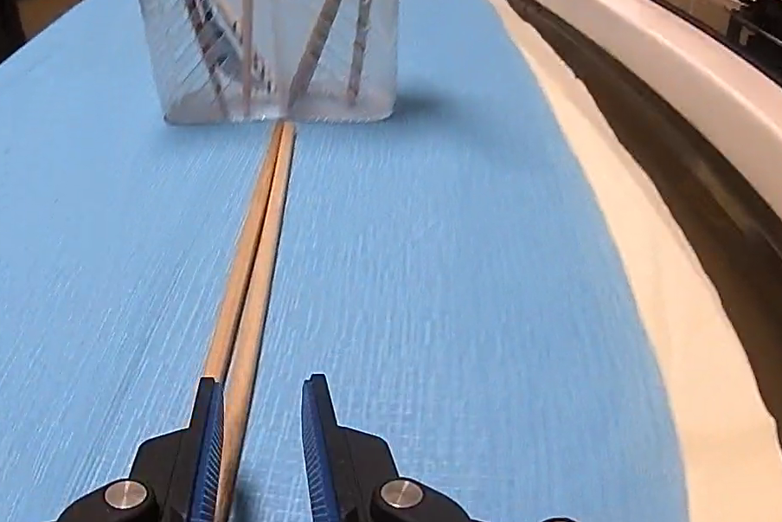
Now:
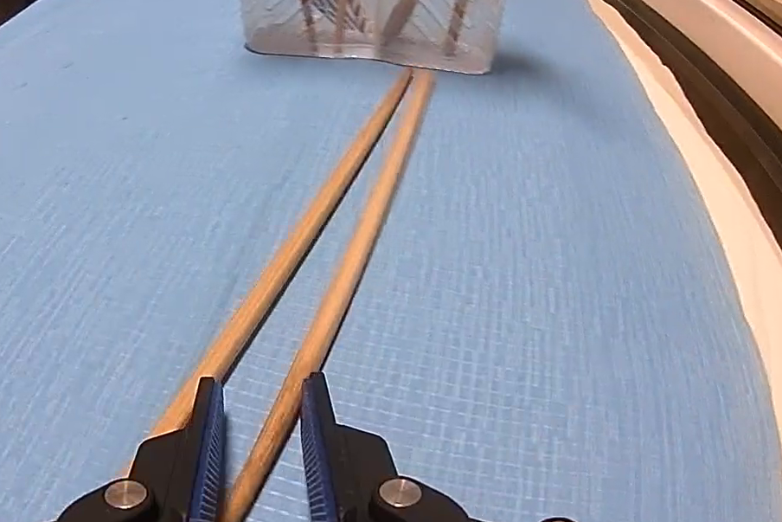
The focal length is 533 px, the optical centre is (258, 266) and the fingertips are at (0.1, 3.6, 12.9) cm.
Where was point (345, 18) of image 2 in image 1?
[252, 81]
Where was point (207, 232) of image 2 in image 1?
[124, 303]
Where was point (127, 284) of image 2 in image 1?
[59, 353]
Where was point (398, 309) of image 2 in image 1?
[284, 356]
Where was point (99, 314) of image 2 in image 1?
[36, 380]
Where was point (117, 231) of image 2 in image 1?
[50, 307]
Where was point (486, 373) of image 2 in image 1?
[361, 406]
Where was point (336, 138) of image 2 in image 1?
[240, 203]
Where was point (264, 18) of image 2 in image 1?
[178, 90]
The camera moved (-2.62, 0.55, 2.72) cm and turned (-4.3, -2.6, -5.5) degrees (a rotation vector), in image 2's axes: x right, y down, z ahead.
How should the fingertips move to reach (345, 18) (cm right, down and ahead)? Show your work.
Same point in image 1: (252, 81)
Lens distortion: too large to triangulate
Depth by eye ≈ 25.6 cm
Right of the camera ≈ 4.6 cm
Down from the camera ≈ -13.0 cm
Offset = (right, down, depth) - fingertips = (4.6, -13.0, 25.6) - (0.1, 3.6, 12.9) = (4.5, -16.6, 12.7) cm
Would the fingertips close on that exact spot? no
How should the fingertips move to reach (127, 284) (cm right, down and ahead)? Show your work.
Same point in image 1: (59, 353)
Lens distortion: too large to triangulate
Depth by eye ≈ 16.2 cm
Right of the camera = (x - centre x) · depth / focal length = (127 - 258) · 16.2 / 533 = -4.0 cm
Down from the camera = (y - centre y) · depth / focal length = (284 - 266) · 16.2 / 533 = 0.5 cm
Offset = (right, down, depth) - fingertips = (-4.0, 0.5, 16.2) - (0.1, 3.6, 12.9) = (-4.1, -3.1, 3.3) cm
Would the fingertips close on that exact spot? no
